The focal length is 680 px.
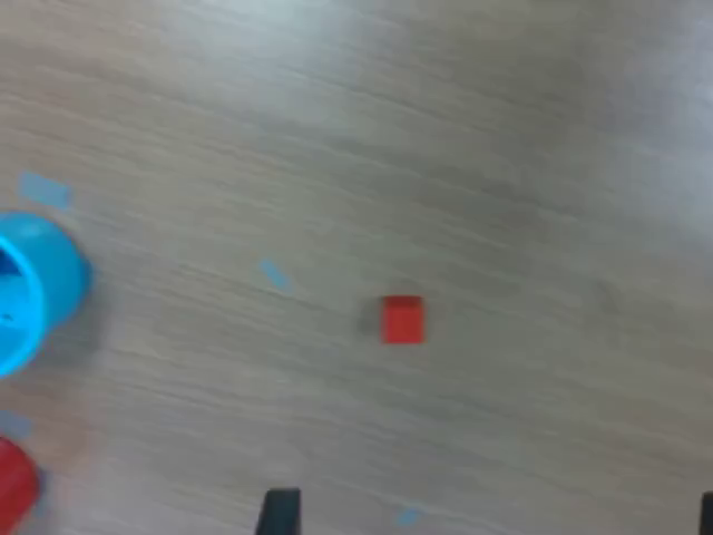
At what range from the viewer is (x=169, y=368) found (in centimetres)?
48.1

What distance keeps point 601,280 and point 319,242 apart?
0.613 feet

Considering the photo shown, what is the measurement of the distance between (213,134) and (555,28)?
0.219 meters

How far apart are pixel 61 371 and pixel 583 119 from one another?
1.278ft

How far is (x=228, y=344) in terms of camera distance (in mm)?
474

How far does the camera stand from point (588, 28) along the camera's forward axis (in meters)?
0.409

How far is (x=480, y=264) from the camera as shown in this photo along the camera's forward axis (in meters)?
0.450

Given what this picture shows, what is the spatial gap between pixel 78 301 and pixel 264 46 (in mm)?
211

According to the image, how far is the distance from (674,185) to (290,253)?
248 mm

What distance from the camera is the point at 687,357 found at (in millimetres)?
461

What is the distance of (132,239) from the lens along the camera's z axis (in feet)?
1.498

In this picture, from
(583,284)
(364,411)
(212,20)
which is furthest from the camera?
(364,411)

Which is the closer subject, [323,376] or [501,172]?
[501,172]

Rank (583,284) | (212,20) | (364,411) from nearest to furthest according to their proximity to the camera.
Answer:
(212,20) → (583,284) → (364,411)

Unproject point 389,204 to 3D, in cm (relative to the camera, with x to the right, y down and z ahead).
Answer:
(2.2, -4.2, 44.2)

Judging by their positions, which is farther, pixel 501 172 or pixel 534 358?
pixel 534 358

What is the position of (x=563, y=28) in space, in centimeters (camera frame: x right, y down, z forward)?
(12.4, -14.4, 40.9)

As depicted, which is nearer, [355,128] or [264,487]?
[355,128]

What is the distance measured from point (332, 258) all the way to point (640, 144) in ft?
0.674

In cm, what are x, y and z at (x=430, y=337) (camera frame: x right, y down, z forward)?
(5.1, 4.6, 46.5)

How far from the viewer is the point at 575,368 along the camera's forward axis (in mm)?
466

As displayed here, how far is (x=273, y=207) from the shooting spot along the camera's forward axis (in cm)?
44.6

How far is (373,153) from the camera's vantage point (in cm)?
43.4
